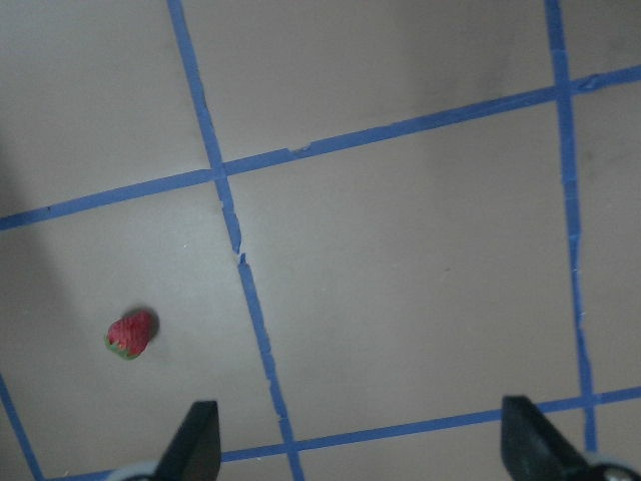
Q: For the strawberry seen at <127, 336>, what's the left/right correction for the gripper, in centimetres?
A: About 16.1 centimetres to the left.
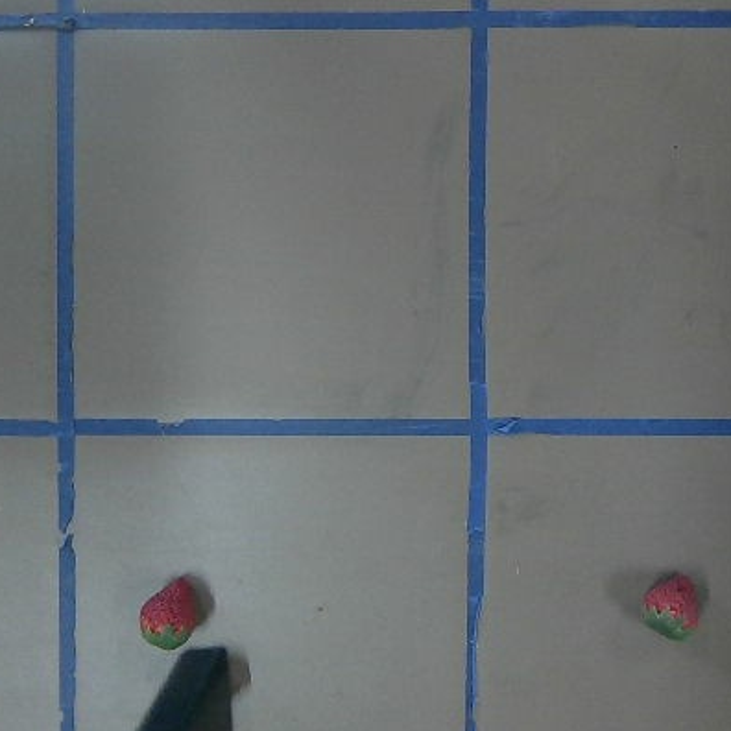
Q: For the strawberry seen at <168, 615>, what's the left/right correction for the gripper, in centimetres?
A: About 15.6 centimetres to the left.
